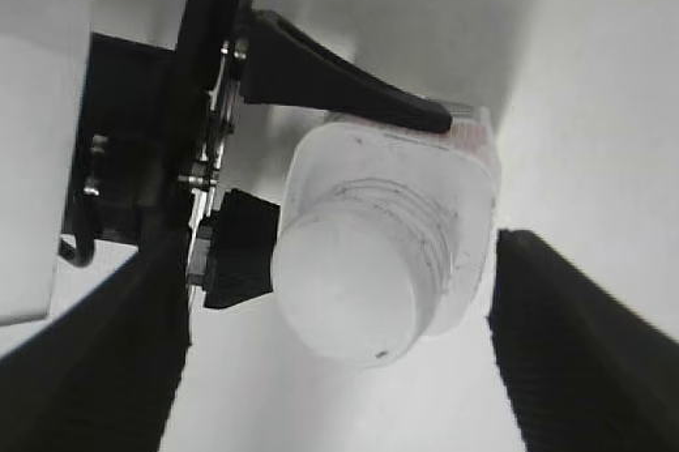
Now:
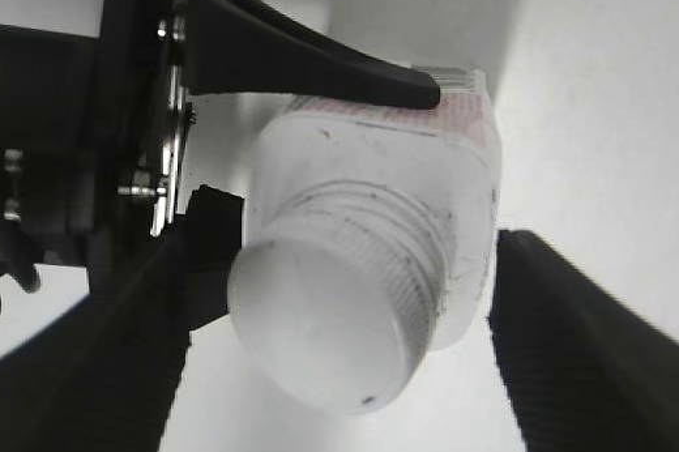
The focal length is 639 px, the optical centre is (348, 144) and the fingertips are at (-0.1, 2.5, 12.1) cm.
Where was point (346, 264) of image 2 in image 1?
[376, 237]
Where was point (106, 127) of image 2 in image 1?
[173, 124]
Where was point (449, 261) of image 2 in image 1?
[453, 252]
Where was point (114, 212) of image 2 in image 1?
[169, 197]
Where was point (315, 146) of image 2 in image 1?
[349, 151]
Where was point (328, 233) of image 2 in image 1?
[362, 213]
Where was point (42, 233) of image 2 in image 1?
[113, 207]
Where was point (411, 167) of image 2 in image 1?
[427, 173]
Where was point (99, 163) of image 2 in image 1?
[165, 154]
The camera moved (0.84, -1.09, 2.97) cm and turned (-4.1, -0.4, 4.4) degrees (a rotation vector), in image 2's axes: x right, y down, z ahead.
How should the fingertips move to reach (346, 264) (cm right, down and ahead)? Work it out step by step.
In image 1: (376, 237)
Lens distortion: small
With the camera's turn undone = (376, 237) rotated by (4.1, 0.4, -4.4) degrees = (385, 188)
Parallax in y = 188 - 264 = -76 px
Pixels from centre = 188 - 144 = 44 px
Depth = (focal length * move down - pixels from centre * move ahead) / parallax = (639 * (-1.09) - 44 * 2.97) / (-76) = (-696.51 - 130.68) / (-76) = -827.19 / (-76) = 10.9 cm
Right of the camera = (x - centre x) * depth / focal length = (346 - 348) * 10.9 / 639 = 0.0 cm
Down from the camera = (y - centre y) * depth / focal length = (264 - 144) * 10.9 / 639 = 2.0 cm
Offset = (right, down, depth) - fingertips = (0.0, 2.0, 10.9) - (-0.1, 2.5, 12.1) = (0.1, -0.5, -1.2) cm
Is that point where the fingertips would close? yes
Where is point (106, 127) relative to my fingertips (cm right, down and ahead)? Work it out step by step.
In image 1: (173, 124)
Lens distortion: small
With the camera's turn undone = (173, 124) rotated by (4.1, 0.4, -4.4) degrees = (174, 92)
Parallax in x = 174 - 106 = 68 px
Pixels from centre = 174 - 348 = -174 px
Depth = (focal length * move right - pixels from centre * move ahead) / parallax = (639 * 0.84 - (-174) * 2.97) / 68 = (536.76 - (-516.78)) / 68 = 1053.54 / 68 = 15.5 cm
Right of the camera = (x - centre x) * depth / focal length = (106 - 348) * 15.5 / 639 = -5.9 cm
Down from the camera = (y - centre y) * depth / focal length = (127 - 144) * 15.5 / 639 = -0.4 cm
Offset = (right, down, depth) - fingertips = (-5.9, -0.4, 15.5) - (-0.1, 2.5, 12.1) = (-5.8, -2.9, 3.4) cm
Is that point where the fingertips would close? no
